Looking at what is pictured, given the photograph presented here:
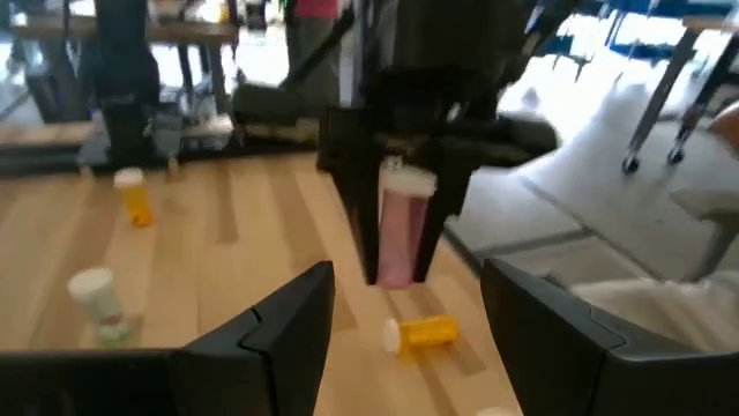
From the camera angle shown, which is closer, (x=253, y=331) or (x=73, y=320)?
(x=253, y=331)

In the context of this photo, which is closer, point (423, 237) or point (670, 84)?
point (423, 237)

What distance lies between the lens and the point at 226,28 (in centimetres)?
167.3

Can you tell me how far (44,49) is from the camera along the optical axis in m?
1.427

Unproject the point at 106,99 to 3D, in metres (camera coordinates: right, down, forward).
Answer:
(-0.353, -0.148, 0.489)

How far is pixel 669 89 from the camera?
2398 millimetres

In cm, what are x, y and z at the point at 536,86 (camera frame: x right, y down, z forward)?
(197.9, -152.4, 451.7)

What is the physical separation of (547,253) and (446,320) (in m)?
1.761

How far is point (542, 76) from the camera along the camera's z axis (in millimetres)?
4619

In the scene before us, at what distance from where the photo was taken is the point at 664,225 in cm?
219.5

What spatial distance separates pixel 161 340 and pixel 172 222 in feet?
0.575

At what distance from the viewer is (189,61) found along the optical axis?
296.8cm

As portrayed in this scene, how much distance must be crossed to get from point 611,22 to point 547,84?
100.6 centimetres

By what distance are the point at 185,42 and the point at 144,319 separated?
1630 millimetres

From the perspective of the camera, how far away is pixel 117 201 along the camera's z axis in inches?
18.54

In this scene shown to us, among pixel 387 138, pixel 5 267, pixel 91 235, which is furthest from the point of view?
pixel 91 235

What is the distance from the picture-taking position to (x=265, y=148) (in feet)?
2.005

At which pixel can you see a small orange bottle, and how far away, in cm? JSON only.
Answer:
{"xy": [422, 333], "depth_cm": 31.8}
